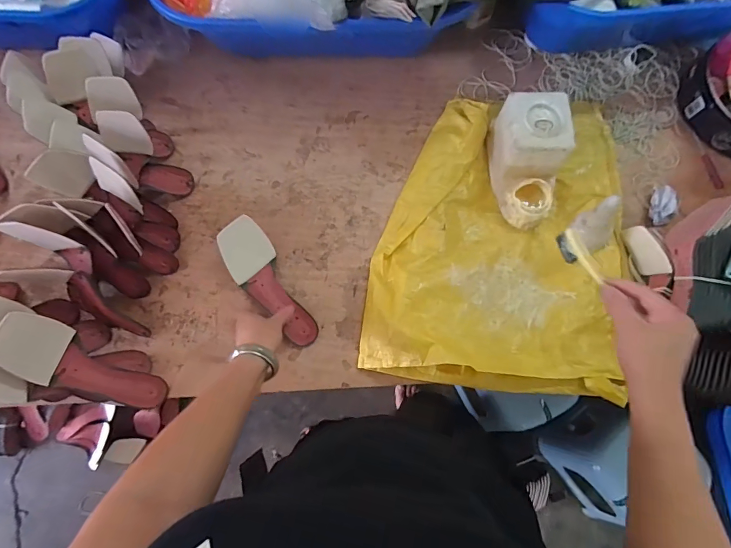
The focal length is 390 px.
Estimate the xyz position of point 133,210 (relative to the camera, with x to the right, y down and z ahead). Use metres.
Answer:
(-0.398, -0.109, 0.661)

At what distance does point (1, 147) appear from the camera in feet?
2.522

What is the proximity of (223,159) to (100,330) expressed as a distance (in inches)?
15.09

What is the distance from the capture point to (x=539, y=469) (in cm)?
117.4

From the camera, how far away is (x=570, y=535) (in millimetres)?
1175

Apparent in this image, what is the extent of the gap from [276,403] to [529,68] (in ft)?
3.983

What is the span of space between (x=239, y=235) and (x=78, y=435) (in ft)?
3.636

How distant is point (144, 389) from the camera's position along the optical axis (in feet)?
2.092

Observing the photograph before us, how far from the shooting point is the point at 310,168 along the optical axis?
756 mm

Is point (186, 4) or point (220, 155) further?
point (220, 155)

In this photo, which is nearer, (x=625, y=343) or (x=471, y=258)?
(x=625, y=343)

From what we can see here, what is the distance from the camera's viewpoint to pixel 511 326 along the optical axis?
2.147ft

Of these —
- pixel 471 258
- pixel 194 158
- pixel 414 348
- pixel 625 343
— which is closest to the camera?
pixel 625 343

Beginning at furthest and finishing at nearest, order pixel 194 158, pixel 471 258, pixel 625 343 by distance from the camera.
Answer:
pixel 194 158
pixel 471 258
pixel 625 343

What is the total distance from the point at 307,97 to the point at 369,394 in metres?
0.904

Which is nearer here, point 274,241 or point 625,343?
point 625,343

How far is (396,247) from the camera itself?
2.248ft

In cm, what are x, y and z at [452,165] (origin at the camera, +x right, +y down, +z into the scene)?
(16.3, -20.2, 71.9)

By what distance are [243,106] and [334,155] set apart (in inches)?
8.63

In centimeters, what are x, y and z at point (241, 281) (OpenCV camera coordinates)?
(-21.9, 1.4, 68.4)

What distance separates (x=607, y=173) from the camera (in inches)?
28.60

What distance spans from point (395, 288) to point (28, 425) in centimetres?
135.8

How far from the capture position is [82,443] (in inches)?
49.45
